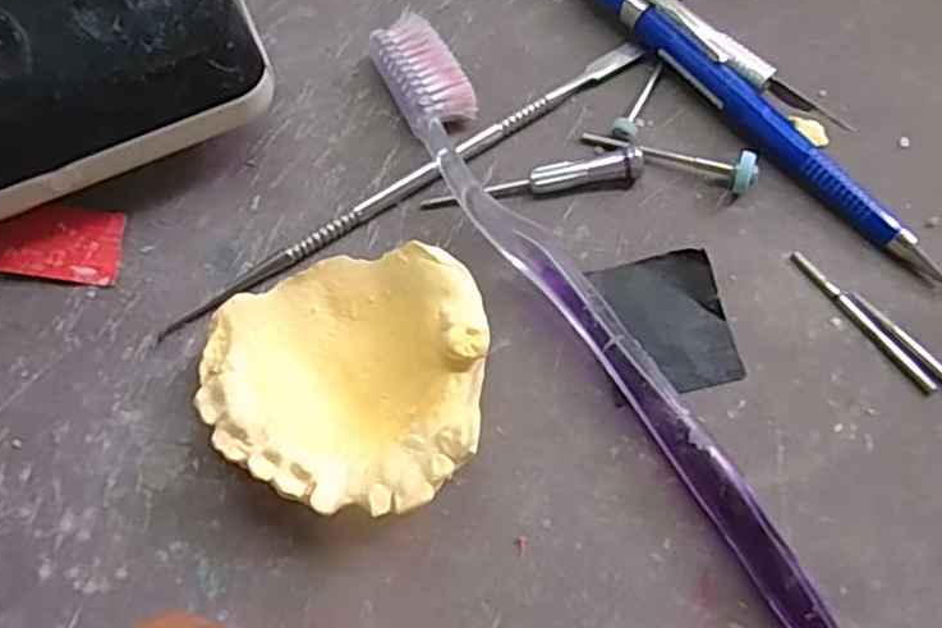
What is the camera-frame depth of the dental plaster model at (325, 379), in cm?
17.3
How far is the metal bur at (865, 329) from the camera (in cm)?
18.4
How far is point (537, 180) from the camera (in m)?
0.201
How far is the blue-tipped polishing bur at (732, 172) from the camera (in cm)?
20.2
